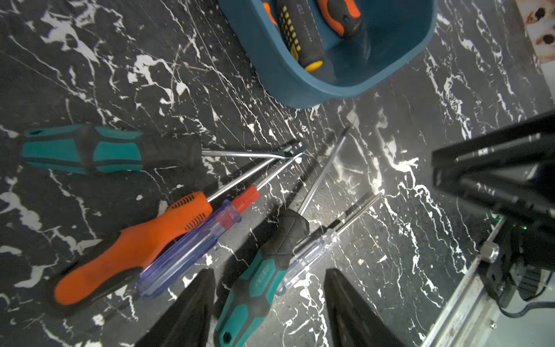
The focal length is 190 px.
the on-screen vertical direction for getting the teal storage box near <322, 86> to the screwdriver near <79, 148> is down
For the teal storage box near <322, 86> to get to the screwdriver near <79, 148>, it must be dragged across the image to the left.
